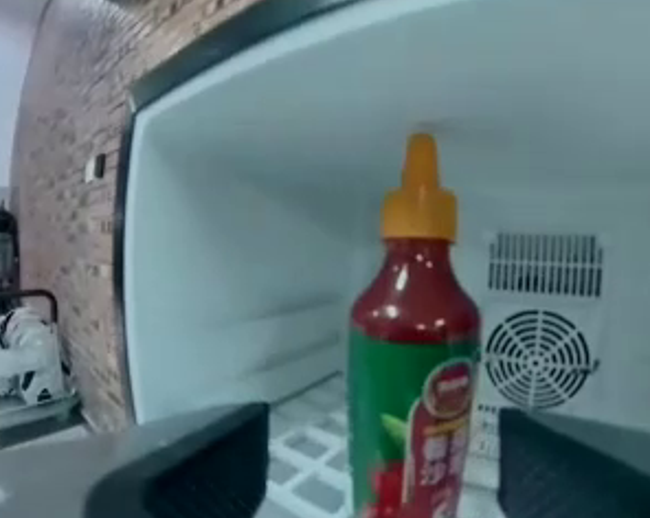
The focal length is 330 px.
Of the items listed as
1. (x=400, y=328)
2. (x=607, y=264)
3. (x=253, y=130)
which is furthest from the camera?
(x=607, y=264)

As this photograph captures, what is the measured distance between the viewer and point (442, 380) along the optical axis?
109 mm

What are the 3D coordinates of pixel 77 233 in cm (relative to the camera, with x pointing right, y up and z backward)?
(-126.2, 12.2, -152.2)

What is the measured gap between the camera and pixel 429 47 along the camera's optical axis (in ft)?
0.267

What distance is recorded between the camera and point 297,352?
26.3cm

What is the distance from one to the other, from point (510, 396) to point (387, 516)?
0.550ft

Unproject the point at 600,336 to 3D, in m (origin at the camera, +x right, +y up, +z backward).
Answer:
(0.202, -0.060, -0.191)

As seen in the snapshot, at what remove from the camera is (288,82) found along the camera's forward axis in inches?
4.44

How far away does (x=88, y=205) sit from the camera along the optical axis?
1.394m

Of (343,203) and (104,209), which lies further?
(104,209)

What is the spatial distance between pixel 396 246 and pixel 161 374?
0.151 metres

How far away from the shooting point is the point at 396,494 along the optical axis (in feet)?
0.376

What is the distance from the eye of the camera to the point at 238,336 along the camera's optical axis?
8.64 inches

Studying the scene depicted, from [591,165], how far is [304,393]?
26.9 centimetres

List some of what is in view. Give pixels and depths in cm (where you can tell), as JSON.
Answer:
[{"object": "white wire shelf", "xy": [304, 459]}, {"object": "open fridge", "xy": [218, 253], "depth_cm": 20.6}, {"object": "red juice bottle", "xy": [409, 383], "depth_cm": 11.0}]

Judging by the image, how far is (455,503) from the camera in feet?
0.398

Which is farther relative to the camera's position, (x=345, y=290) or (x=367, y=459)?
(x=345, y=290)

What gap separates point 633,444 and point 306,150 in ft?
0.614
